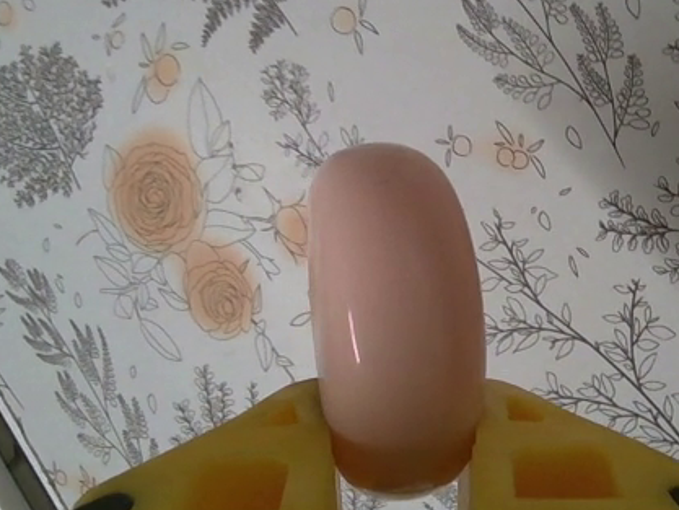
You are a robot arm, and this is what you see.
**Question:** narrower than 2 in, the pink case near column 394, row 290?
**Answer:** yes

**Question:** The pink case near column 394, row 290 — how long is it in inches?
**Answer:** 1.7 in

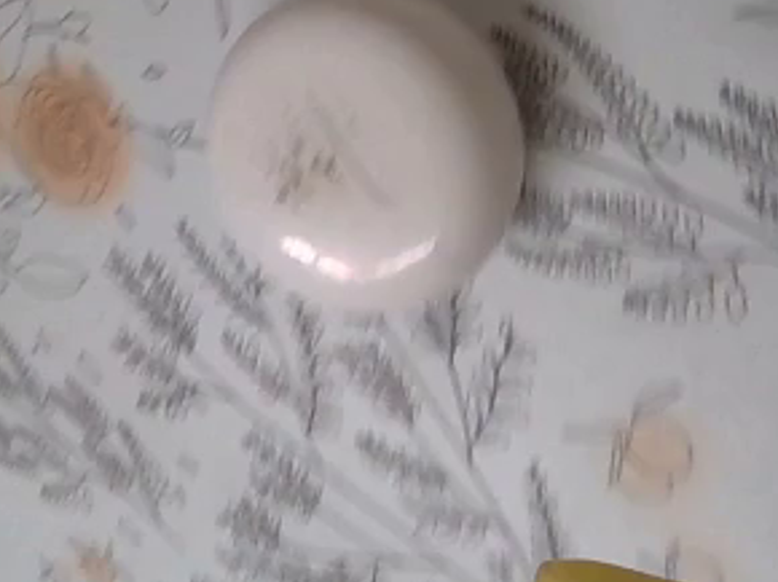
**Question:** narrower than 1 in, the charging case near column 366, row 140?
**Answer:** no

